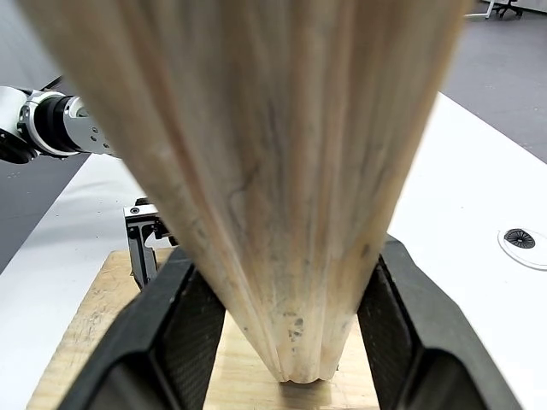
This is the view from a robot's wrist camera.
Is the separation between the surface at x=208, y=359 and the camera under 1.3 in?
Nope.
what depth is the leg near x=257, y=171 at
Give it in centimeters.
4.8 cm.
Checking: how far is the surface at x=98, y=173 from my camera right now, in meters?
0.444 m.
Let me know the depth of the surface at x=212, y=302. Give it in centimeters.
7.1 cm.
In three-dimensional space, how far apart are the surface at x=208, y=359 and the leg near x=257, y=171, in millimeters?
54 mm.
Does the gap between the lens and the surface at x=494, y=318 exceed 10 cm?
Yep.
